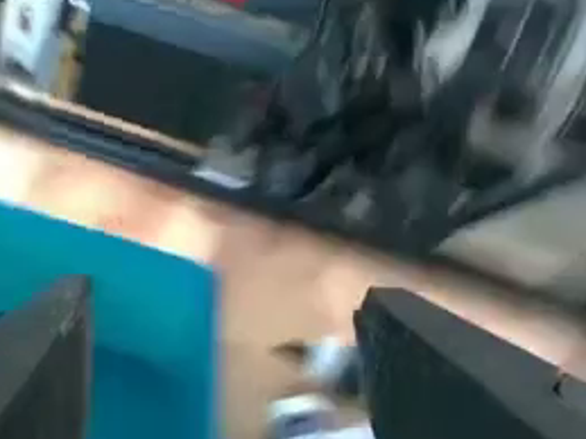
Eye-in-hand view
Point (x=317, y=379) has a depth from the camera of 43.0 cm.
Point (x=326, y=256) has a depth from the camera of 59.8 cm.
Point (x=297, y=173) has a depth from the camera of 71.9 cm.
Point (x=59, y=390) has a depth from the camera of 7.8 cm.
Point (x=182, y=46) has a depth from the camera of 113.7 cm.
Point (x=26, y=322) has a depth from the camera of 8.3 cm.
